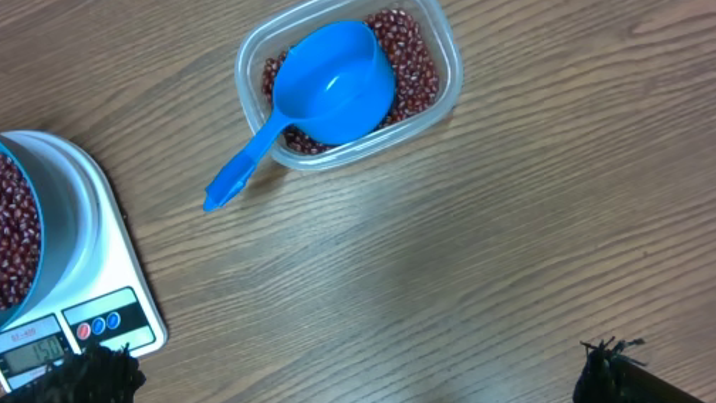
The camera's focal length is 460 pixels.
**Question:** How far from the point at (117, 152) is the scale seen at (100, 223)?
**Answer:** Around 2.6 inches

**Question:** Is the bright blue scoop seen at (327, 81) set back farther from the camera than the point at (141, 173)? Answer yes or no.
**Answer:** No

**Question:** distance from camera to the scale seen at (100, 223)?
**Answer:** Around 15.4 inches

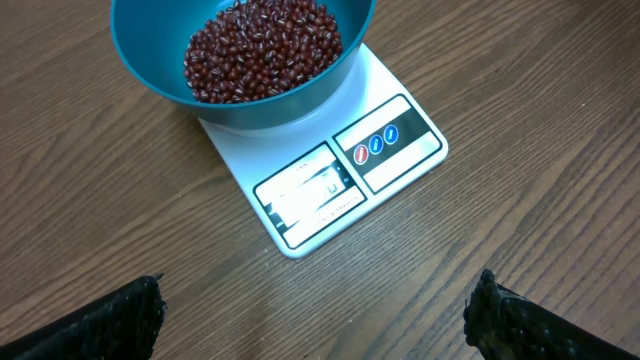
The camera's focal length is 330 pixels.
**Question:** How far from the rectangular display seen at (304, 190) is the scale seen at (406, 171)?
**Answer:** Around 3.1 inches

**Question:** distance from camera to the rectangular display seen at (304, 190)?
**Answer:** Around 9.6 inches

